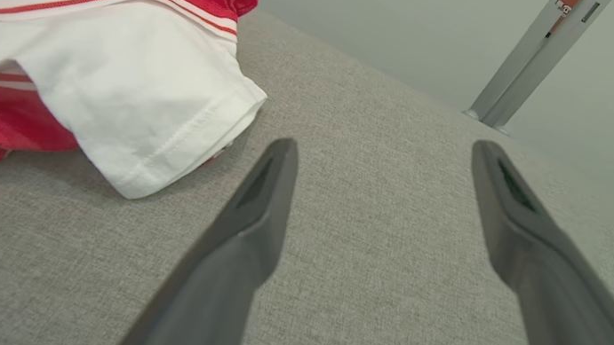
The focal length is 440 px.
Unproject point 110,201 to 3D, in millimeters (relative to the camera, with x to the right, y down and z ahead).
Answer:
(-93, 13, 222)

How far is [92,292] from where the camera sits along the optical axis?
195 mm

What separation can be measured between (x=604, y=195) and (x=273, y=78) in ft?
1.24

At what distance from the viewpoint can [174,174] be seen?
0.23 meters

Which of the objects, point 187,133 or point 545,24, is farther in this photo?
point 545,24

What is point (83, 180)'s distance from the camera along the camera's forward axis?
226 millimetres

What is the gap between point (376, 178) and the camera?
297 mm

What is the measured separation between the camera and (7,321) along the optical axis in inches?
7.06

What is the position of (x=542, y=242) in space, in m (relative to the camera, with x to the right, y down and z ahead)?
(0.044, 0.014, 0.078)

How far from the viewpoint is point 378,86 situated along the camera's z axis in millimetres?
401

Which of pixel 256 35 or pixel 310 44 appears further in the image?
pixel 310 44

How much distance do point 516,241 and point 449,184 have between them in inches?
9.83

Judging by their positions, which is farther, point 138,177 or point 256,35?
point 256,35

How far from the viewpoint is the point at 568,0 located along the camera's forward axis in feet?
1.91

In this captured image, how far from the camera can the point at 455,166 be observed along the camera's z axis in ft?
1.14

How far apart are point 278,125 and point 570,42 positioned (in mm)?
566

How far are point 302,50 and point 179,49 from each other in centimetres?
18.1
